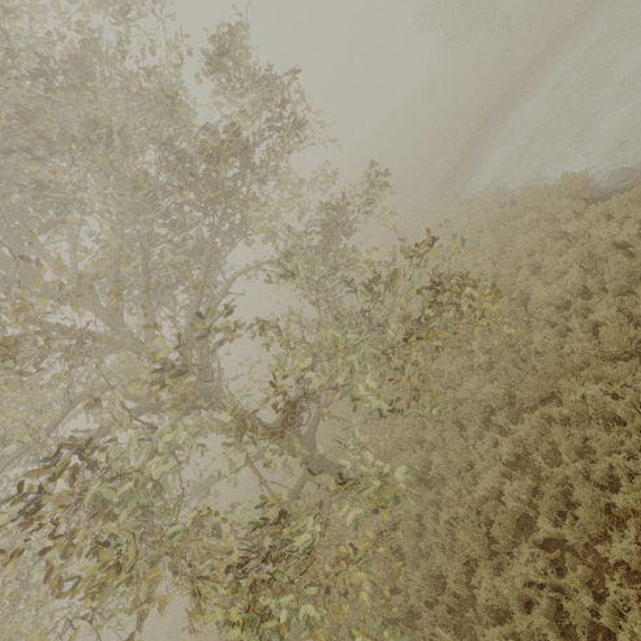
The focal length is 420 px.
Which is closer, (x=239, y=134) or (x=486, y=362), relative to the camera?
(x=239, y=134)

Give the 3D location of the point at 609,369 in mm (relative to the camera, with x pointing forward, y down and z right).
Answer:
(6805, 821, 4917)

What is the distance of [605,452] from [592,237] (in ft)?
16.9

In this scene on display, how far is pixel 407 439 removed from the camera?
10.0 metres

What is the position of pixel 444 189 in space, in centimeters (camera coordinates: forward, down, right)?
(1893, -610, 584)

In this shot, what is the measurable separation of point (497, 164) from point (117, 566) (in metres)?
17.6

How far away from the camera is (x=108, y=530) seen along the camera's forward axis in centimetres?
451

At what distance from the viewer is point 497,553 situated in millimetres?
6996

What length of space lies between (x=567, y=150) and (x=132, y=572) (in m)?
15.5

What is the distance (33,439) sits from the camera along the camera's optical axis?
21.7 feet

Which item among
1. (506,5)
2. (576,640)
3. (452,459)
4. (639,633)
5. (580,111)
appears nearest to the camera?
(639,633)

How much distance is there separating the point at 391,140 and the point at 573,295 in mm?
27106

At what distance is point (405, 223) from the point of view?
18.9 m

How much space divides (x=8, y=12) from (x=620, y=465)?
10.8 m

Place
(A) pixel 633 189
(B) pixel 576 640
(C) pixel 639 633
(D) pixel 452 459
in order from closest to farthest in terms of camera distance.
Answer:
(C) pixel 639 633 → (B) pixel 576 640 → (D) pixel 452 459 → (A) pixel 633 189

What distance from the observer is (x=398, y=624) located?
25.3 feet

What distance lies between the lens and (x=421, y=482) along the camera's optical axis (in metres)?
9.32

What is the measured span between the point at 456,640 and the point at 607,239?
8177 millimetres

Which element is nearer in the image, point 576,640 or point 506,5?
point 576,640

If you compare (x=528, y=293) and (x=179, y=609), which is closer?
(x=528, y=293)

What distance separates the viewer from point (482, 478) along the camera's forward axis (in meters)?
7.77

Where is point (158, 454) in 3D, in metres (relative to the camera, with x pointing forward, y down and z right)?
(6.15, 1.90, -2.29)

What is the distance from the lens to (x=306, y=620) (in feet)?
13.9
